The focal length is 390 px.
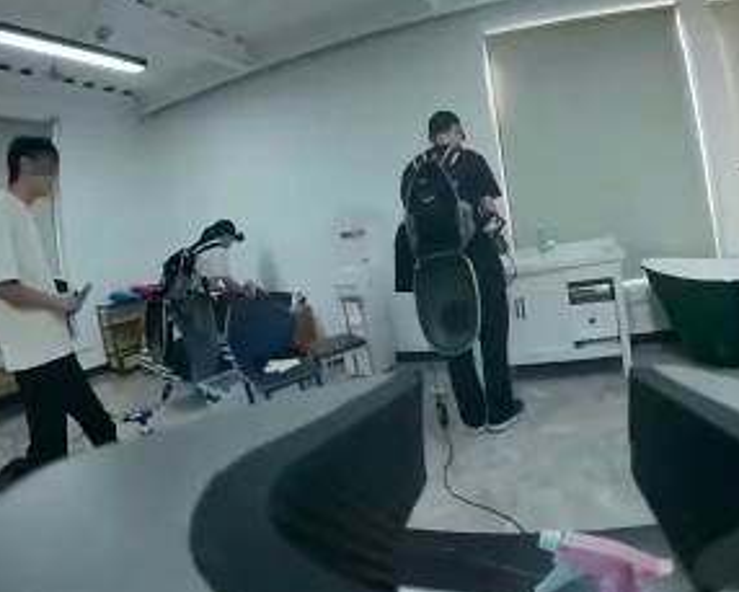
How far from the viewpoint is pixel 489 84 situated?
97.20 inches

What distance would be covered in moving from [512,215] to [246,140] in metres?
2.539

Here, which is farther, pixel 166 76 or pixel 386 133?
pixel 166 76

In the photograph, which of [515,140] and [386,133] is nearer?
[515,140]

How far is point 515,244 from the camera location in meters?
2.761

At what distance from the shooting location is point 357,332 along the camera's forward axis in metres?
2.937

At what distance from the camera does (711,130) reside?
178.5 centimetres

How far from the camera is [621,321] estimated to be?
6.676 ft

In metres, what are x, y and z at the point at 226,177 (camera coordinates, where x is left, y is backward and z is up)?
(1.422, -3.815, 1.066)

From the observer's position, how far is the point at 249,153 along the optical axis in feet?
11.876

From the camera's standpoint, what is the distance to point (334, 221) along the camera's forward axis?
3.147m

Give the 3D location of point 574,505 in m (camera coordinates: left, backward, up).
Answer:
(-0.719, -1.383, -0.872)

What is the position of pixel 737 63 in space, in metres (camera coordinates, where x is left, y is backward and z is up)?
(-2.510, -1.556, 1.553)

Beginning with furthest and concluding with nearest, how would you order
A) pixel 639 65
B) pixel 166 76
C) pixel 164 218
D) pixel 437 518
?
pixel 164 218, pixel 166 76, pixel 639 65, pixel 437 518

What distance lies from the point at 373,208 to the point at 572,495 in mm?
2398

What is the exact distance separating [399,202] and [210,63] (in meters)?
2.396

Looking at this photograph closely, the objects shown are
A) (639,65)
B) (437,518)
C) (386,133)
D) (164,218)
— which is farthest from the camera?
(164,218)

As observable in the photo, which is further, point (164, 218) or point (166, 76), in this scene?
point (164, 218)

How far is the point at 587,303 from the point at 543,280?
307 millimetres

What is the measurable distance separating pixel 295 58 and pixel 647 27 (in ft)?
9.789

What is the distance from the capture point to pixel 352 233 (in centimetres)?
304.3

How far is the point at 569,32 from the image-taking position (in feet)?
6.961

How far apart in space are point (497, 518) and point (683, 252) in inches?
86.37
